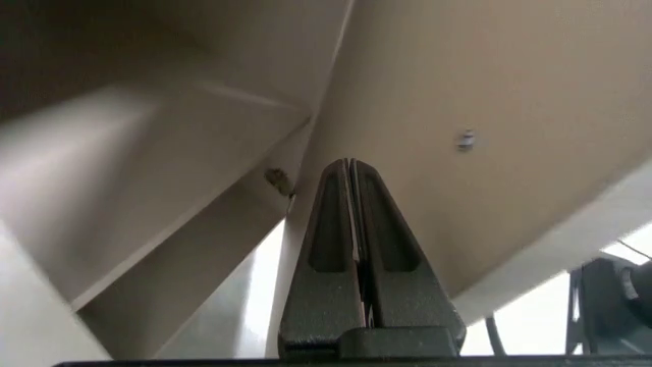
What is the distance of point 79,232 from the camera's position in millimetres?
322

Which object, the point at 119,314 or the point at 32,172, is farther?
the point at 119,314

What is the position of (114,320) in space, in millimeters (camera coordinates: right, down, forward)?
(-328, 209, 511)

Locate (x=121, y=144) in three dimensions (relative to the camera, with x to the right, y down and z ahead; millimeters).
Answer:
(-248, -51, 403)

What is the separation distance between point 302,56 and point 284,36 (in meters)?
0.037

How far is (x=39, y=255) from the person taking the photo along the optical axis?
11.74 inches

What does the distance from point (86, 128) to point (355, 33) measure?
345mm

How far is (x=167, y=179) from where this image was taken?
38.9cm

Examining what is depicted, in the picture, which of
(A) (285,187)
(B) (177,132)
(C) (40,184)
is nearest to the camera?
(C) (40,184)

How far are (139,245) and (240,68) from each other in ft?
1.083

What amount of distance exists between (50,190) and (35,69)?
22.2 centimetres

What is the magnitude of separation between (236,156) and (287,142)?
14.7 centimetres

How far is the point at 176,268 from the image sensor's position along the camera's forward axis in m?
0.594

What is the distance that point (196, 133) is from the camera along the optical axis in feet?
1.471

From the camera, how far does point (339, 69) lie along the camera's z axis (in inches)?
17.00

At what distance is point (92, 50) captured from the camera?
501 mm

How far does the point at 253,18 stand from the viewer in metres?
0.477

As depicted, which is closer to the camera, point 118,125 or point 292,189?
point 118,125

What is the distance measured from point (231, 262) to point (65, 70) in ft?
1.307

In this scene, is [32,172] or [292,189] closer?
[32,172]

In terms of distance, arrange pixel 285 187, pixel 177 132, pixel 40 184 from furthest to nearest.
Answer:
1. pixel 285 187
2. pixel 177 132
3. pixel 40 184

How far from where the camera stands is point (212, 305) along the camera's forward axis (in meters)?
0.701

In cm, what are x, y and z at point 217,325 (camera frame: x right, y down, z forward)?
(-21.9, 28.4, 67.1)
